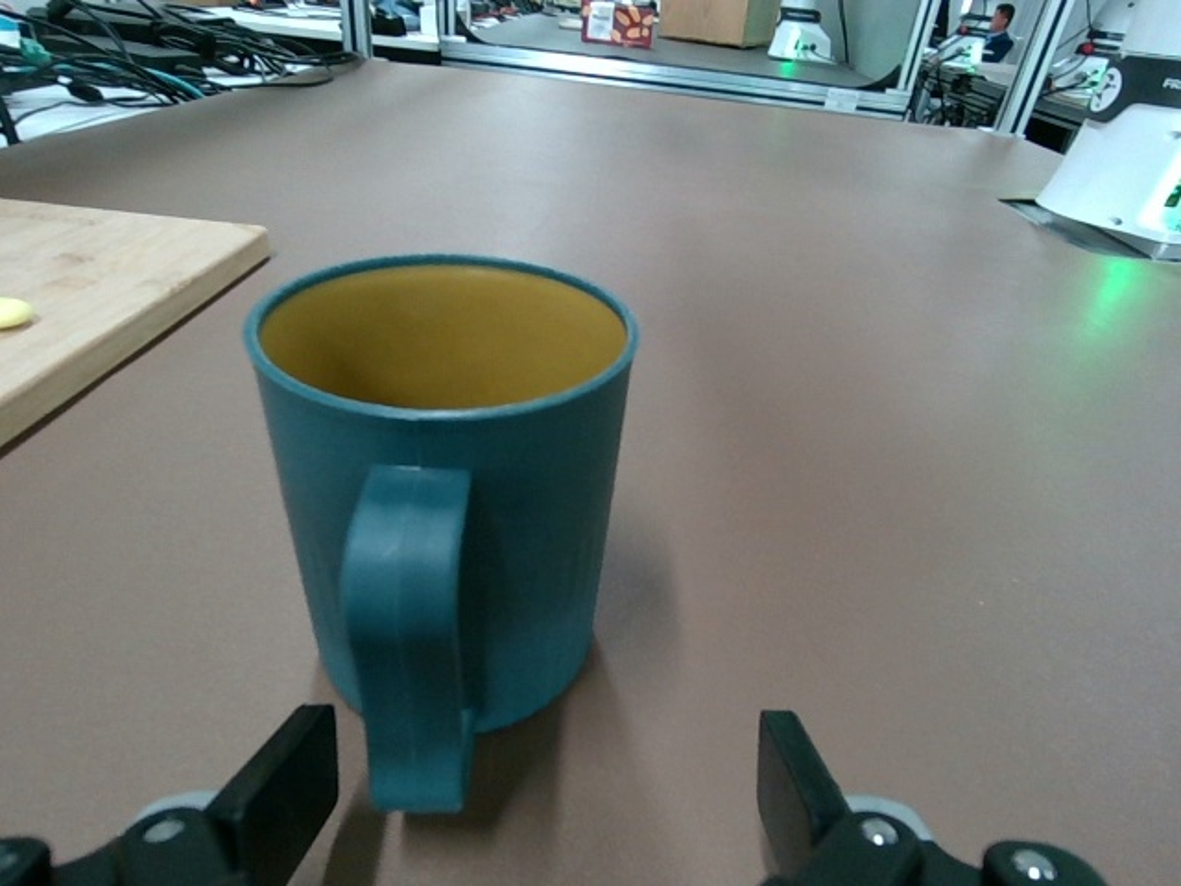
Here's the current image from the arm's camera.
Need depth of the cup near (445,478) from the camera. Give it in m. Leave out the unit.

0.121

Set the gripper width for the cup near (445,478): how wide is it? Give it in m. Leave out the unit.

0.068

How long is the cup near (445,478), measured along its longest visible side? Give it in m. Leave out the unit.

0.116

